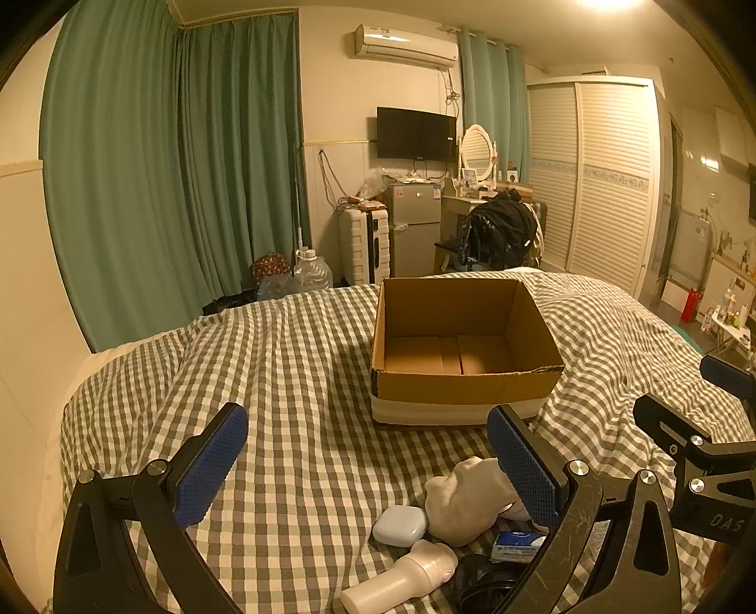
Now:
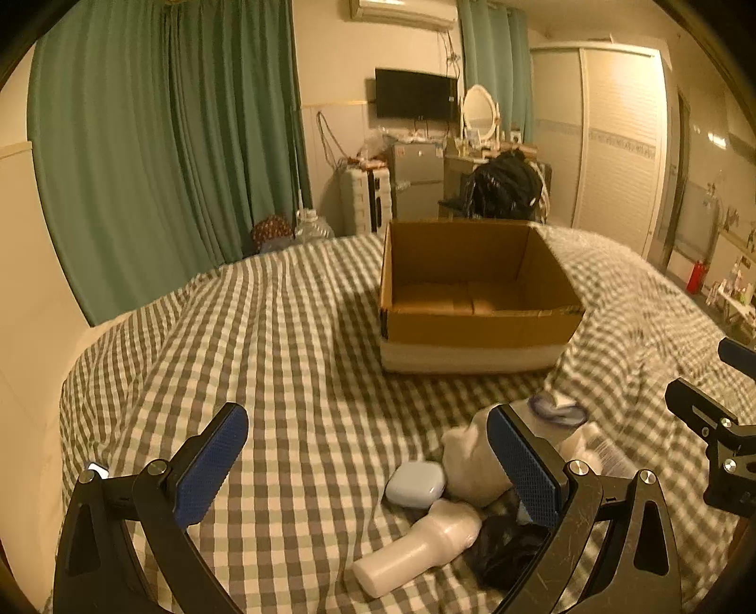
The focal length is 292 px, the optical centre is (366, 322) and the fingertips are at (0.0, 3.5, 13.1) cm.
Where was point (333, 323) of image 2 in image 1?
[328, 375]
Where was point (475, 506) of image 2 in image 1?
[453, 546]
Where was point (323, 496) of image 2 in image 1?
[316, 535]
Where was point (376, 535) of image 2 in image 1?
[363, 569]
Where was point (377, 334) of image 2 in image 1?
[369, 387]
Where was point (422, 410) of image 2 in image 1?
[409, 459]
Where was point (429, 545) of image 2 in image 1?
[410, 579]
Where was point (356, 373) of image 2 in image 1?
[348, 424]
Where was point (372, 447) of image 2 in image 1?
[361, 492]
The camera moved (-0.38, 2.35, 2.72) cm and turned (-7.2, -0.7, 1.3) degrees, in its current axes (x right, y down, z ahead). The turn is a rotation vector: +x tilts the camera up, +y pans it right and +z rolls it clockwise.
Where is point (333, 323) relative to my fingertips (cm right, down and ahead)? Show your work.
Match in image 1: (328, 375)
Lens distortion: too large to triangulate
Depth by eye ≈ 37.1 cm
Right of the camera = (x - centre x) · depth / focal length = (333 - 366) · 37.1 / 292 = -4.2 cm
Down from the camera = (y - centre y) · depth / focal length = (323 - 322) · 37.1 / 292 = 0.1 cm
From the fingertips = (right, down, depth) - fingertips = (-4.2, 0.1, 37.1) - (0.0, 3.5, 13.1) = (-4.2, -3.4, 24.0) cm
Between the fingers? no
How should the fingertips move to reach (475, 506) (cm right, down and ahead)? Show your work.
Match in image 1: (453, 546)
Lens distortion: too large to triangulate
Depth by eye ≈ 20.0 cm
Right of the camera ≈ 9.3 cm
Down from the camera ≈ 15.7 cm
From the fingertips = (right, down, depth) - fingertips = (9.3, 15.7, 20.0) - (0.0, 3.5, 13.1) = (9.3, 12.2, 6.9) cm
Between the fingers? no
